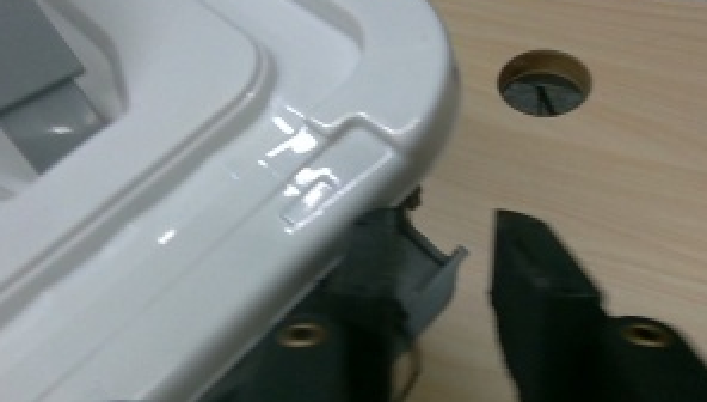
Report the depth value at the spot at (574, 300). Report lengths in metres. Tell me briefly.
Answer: Along the camera's viewing axis, the spot at (574, 300) is 0.068 metres out.
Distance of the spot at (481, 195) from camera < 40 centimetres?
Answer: Yes.
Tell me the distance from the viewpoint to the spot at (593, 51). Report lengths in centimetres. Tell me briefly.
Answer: The z-distance from the camera to the spot at (593, 51) is 28.1 centimetres.
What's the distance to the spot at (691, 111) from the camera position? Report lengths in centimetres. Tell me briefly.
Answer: From the lens, the spot at (691, 111) is about 24.6 centimetres away.
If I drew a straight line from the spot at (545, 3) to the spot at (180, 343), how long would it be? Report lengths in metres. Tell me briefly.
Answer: The spot at (545, 3) and the spot at (180, 343) are 0.306 metres apart.
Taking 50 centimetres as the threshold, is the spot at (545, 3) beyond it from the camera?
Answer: No.
